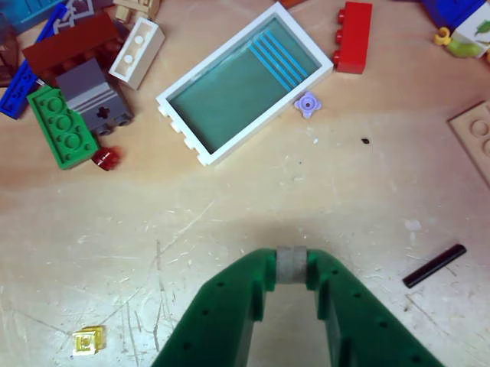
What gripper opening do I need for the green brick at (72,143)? 2.4 cm.
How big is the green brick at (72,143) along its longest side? 5.1 cm.
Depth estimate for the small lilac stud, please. 15.6 cm.
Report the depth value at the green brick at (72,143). 15.3 cm.
